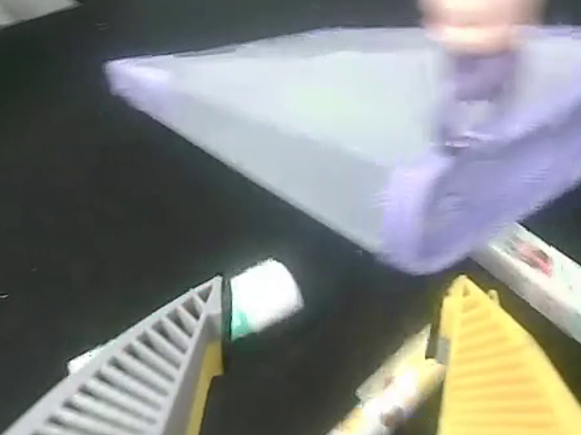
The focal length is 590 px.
What's the distance from my viewpoint to the spot at [55, 351]? A rough figure will do.

about 231 millimeters

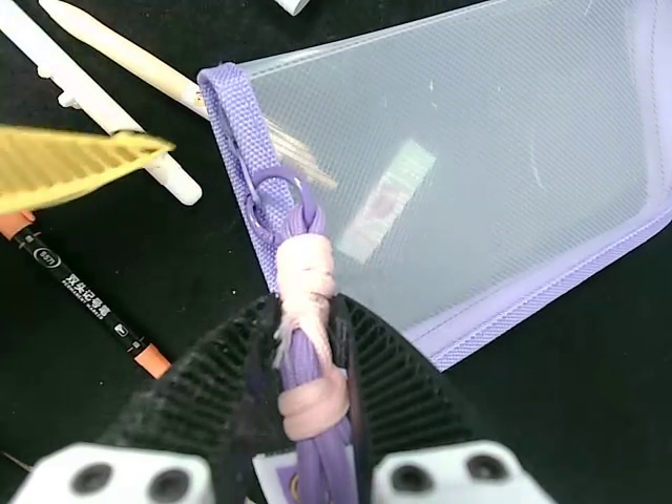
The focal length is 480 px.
What's the distance from my viewpoint to the spot at [499, 176]? A rough figure will do.

about 235 millimeters

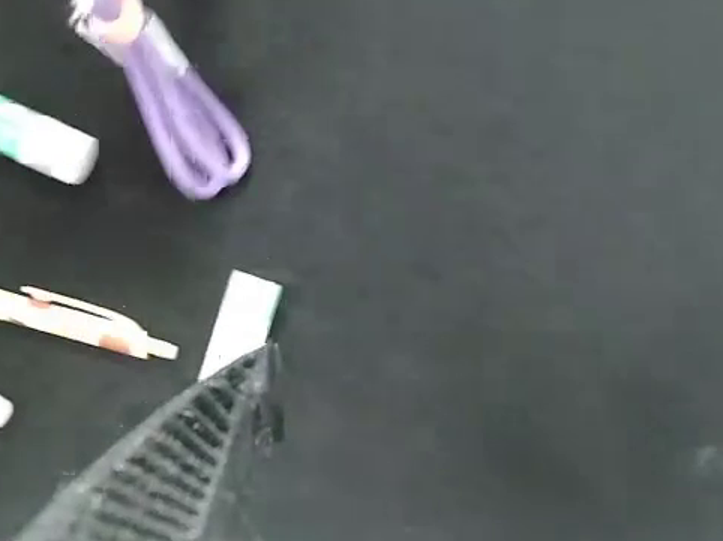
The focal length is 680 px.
What's the distance from my viewpoint to the small eraser near [239, 315]? A rough figure will do.

about 265 millimeters

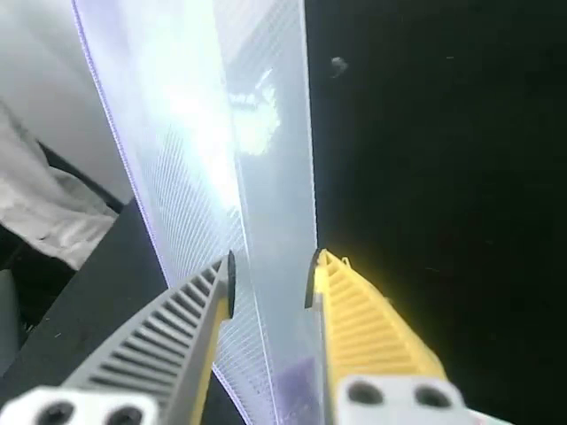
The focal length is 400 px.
What's the distance from my viewpoint to the table near [443, 132]? A rough figure will do.

about 267 millimeters

